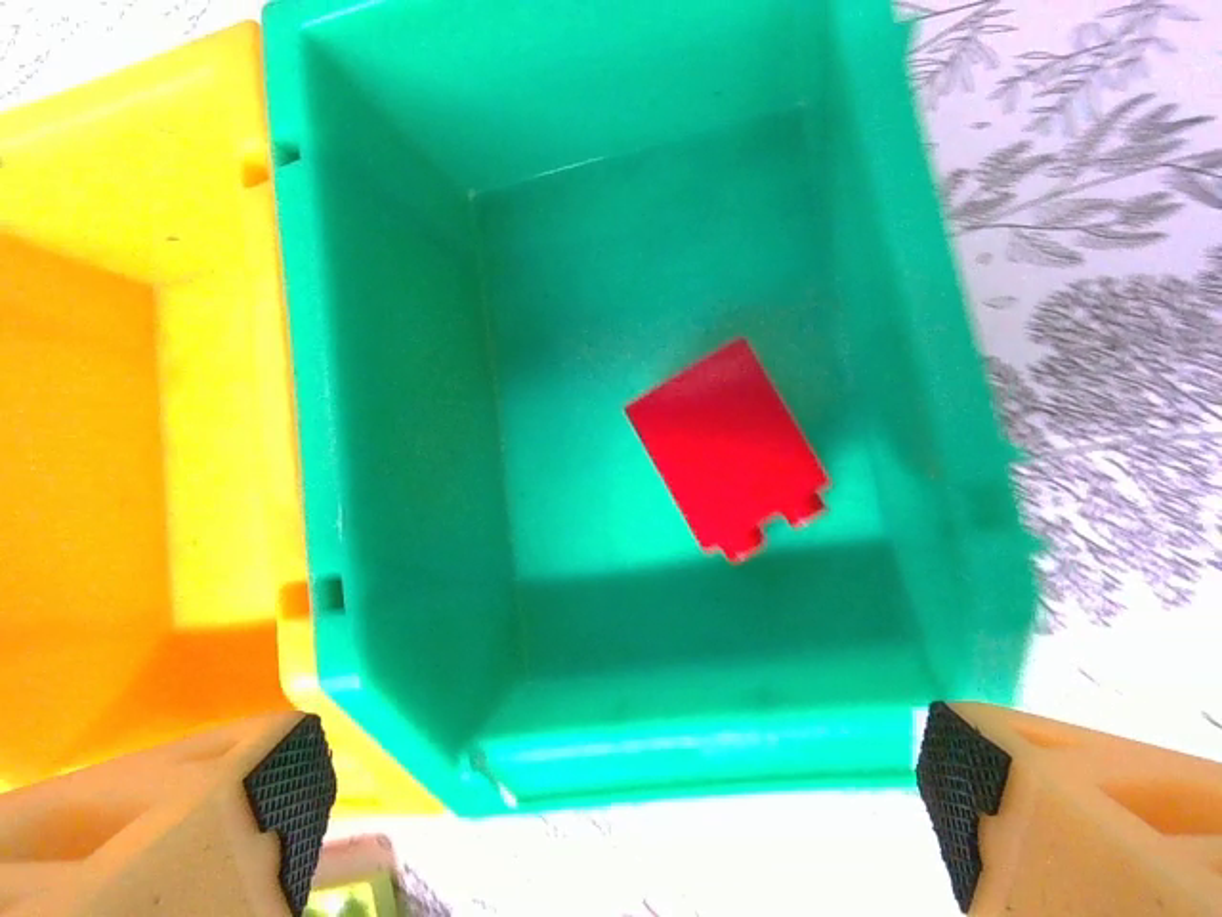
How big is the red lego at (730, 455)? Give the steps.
True span ~ 3.8 cm
Edge pixels: (680, 372), (768, 518)
Span in the image = sqrt((768 - 680)**2 + (518 - 372)**2) = 170 px
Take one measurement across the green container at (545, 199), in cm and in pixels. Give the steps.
True span ~ 11.9 cm
Edge pixels: (300, 414), (980, 363)
Span in the image = sqrt((980 - 300)**2 + (414 - 363)**2) = 682 px
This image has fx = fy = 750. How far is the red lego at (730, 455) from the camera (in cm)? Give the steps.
Depth = focal length * true span / span in the image = 750 * 3.8 / 170 = 16.8 cm
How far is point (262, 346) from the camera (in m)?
0.15
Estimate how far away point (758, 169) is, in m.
0.20
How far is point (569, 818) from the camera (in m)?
0.20
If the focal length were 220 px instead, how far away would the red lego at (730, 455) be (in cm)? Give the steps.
Depth = focal length * true span / span in the image = 220 * 3.8 / 170 = 4.9 cm
